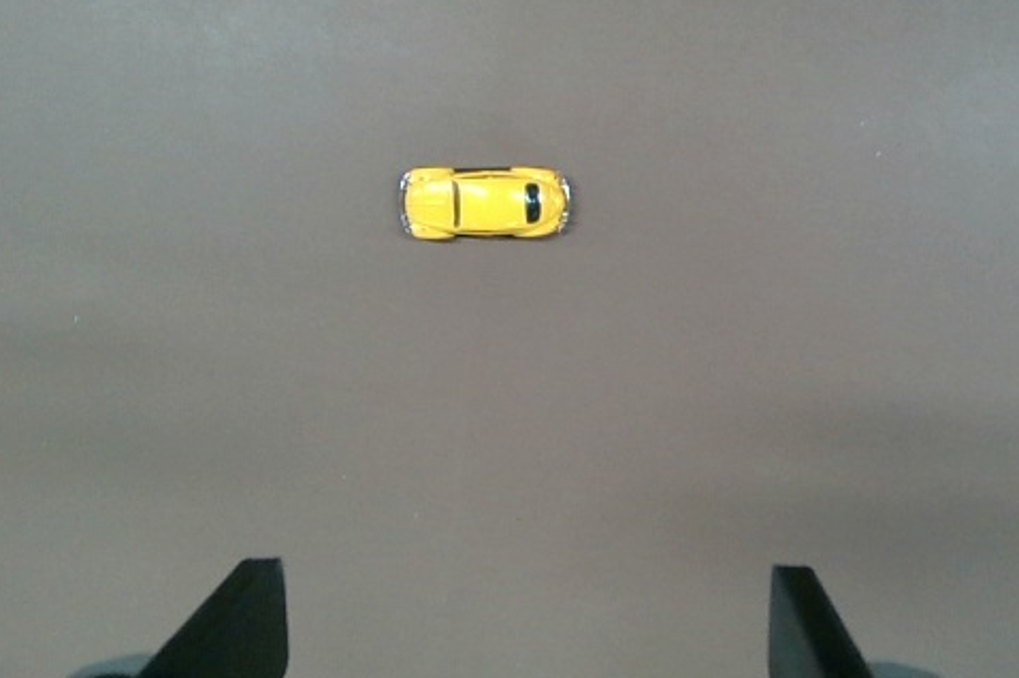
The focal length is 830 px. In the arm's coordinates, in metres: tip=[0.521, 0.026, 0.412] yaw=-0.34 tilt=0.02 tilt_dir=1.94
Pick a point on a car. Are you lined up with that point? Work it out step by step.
Car: at (489, 203)
Going straight down, the gripper lands at: (574, 307)
Gap right in the image: about -0.052 m
Gap up in the image: about 0.073 m
Image right, in the arm's axes = (cos(yaw), sin(yaw)) = (cos(-0.34), sin(-0.34)) = (0.943, -0.333)
Image up, in the arm's axes = (-sin(yaw), cos(yaw)) = (0.333, 0.943)
Move = gap right * image right + gap up * image up = -0.052 * (0.943, -0.333) + 0.073 * (0.333, 0.943) = (-0.025, 0.086) m
New position = tip + move = (0.521, 0.026) + (-0.025, 0.086) = (0.496, 0.112) m
Length of the move = sqrt((-0.025)^2 + 0.086^2) = 0.090 m
Lined up (within 0.02 m)? 0.090 >= 0.02, so no
